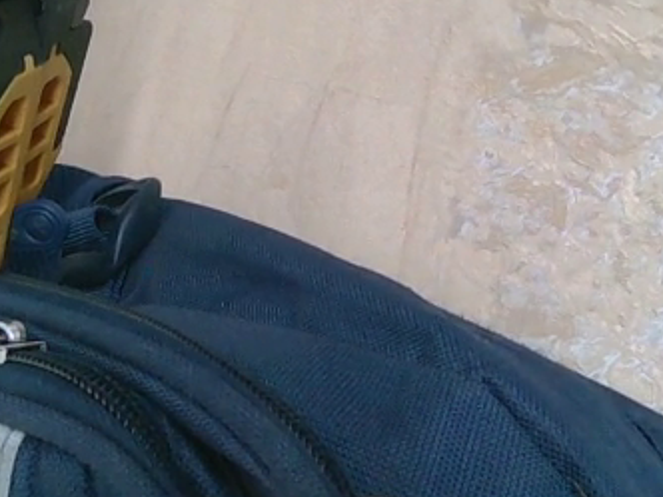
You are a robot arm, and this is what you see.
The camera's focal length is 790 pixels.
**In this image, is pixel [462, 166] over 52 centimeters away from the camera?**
No.

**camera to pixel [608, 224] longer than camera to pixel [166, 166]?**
No.

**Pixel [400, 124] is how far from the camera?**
About 32.0 centimeters.

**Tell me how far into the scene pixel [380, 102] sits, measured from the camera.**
About 32.8 centimeters.

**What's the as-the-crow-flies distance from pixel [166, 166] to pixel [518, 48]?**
About 16.0 centimeters.

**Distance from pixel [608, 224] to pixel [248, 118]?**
About 16.0 centimeters.

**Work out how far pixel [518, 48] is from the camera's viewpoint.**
About 31.5 centimeters.

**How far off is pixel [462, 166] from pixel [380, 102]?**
About 4.8 centimeters.

